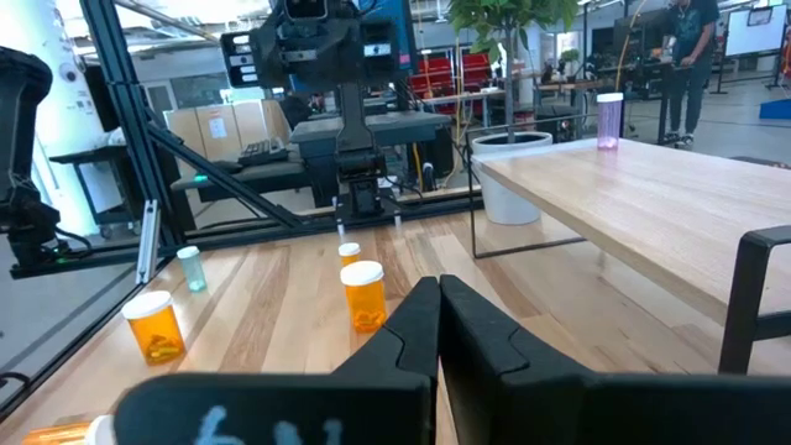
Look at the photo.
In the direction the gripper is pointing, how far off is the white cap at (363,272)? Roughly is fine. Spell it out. Eleven inches
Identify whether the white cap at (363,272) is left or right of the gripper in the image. Left
